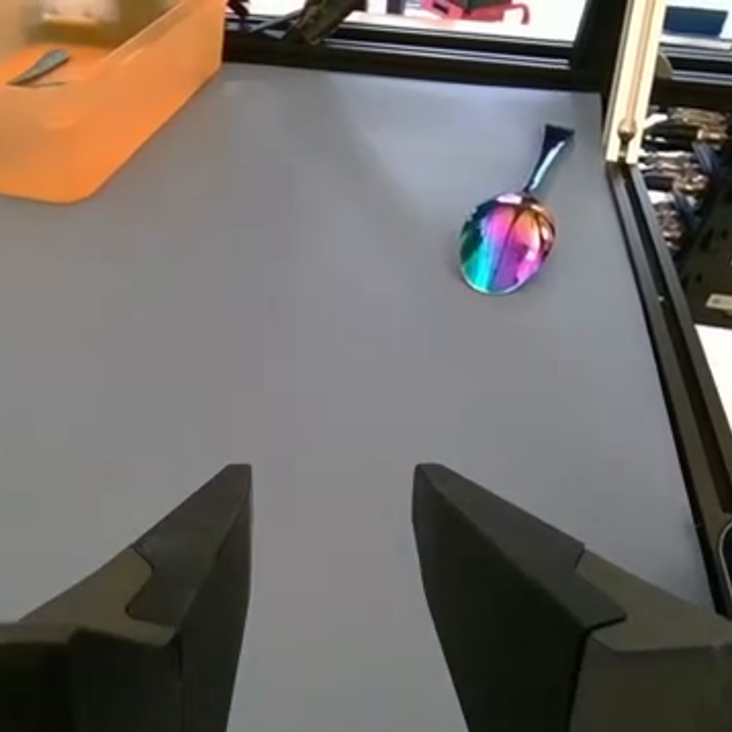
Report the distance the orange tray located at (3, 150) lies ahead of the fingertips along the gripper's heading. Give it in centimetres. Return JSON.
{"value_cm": 25.6}
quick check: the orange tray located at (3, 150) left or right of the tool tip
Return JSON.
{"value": "left"}
